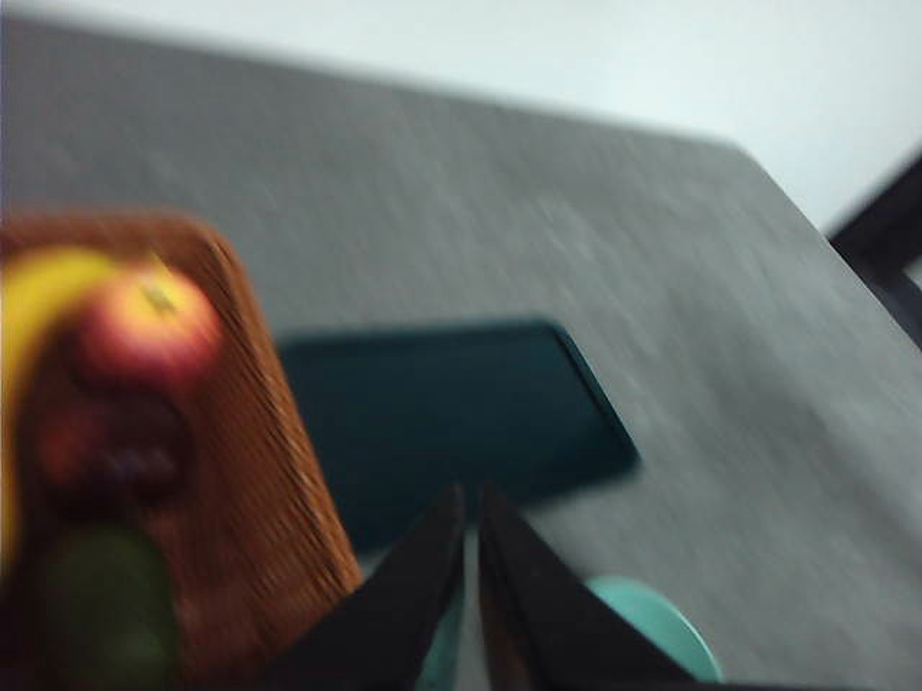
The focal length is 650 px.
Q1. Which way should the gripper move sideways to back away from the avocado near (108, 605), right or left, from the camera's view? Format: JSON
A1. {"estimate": "right"}

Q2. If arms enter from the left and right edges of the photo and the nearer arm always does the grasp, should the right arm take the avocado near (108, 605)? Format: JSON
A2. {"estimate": "no"}

